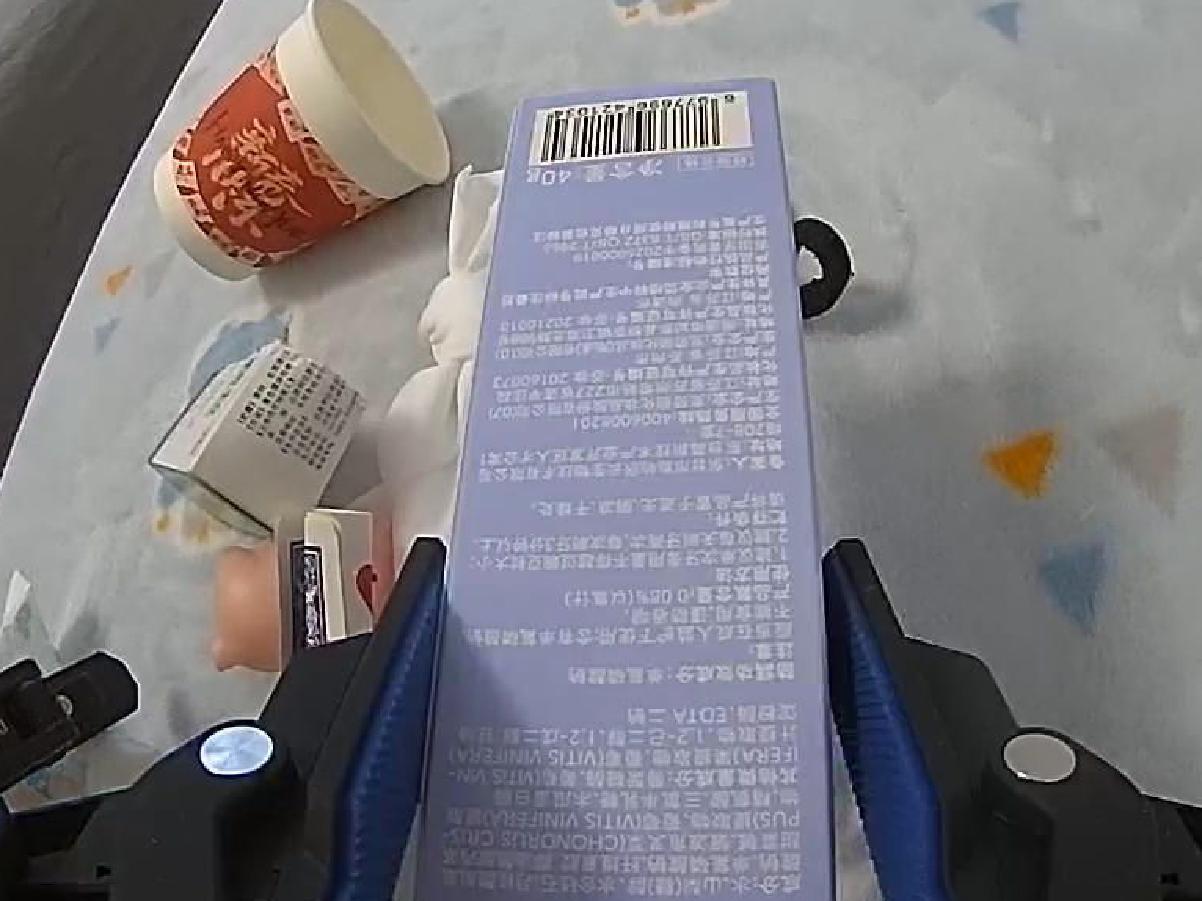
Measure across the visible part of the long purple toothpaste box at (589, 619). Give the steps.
True span ~ 4.1 cm
Edges: (449, 619), (821, 619)
Apparent span = 821 - 449 = 372 px
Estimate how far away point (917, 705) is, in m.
0.084
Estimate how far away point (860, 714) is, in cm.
9.3
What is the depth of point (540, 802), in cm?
9.1
